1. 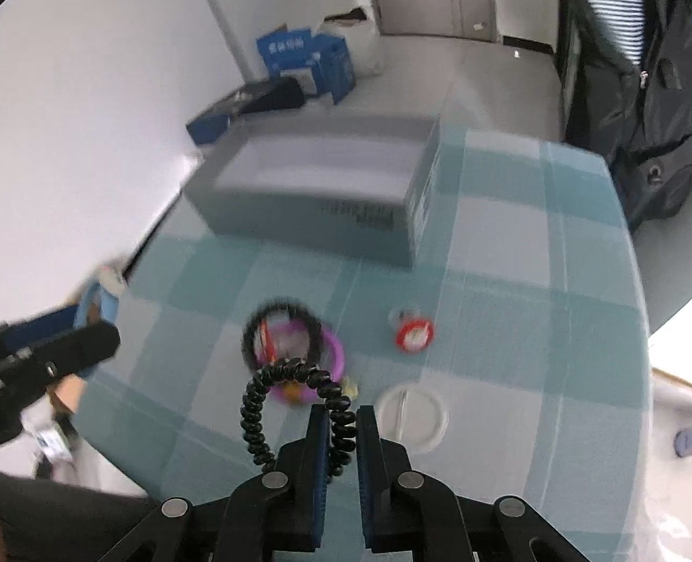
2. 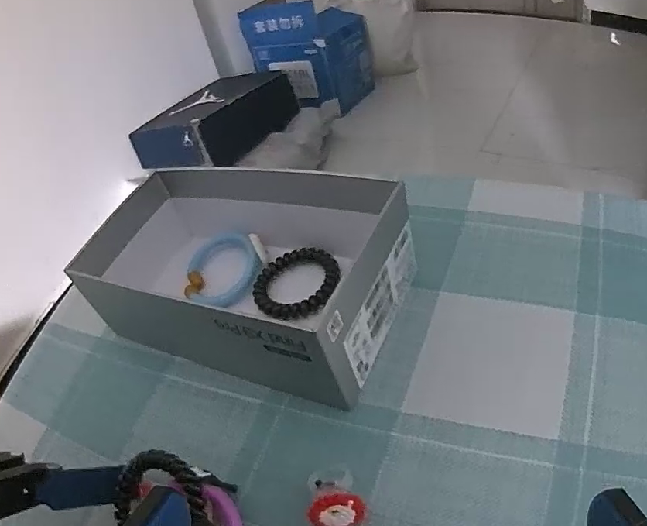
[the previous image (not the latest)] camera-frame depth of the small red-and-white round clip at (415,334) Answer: ~180 mm.
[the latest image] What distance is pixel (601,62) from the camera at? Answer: ~1460 mm.
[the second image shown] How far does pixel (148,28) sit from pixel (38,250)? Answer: ~601 mm.
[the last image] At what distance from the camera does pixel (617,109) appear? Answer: ~1181 mm.
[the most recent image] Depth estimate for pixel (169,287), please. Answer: ~313 mm.
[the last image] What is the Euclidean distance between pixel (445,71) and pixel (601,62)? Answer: ~609 mm.
